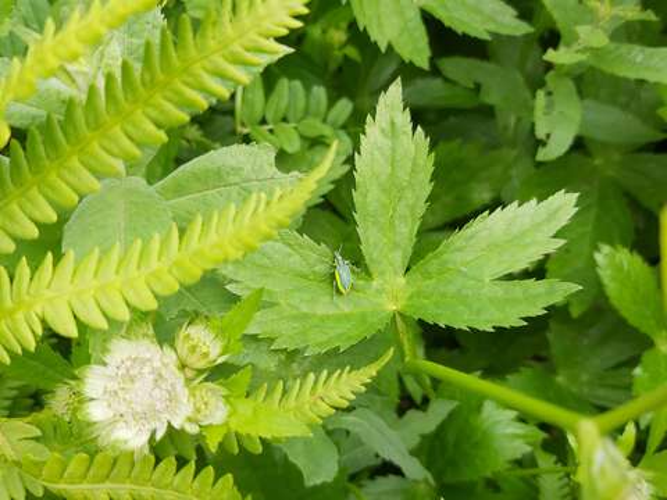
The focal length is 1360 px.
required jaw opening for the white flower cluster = 3 cm
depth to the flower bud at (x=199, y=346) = 33 cm
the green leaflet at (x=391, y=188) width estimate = 2 cm
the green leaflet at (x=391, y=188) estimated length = 6 cm
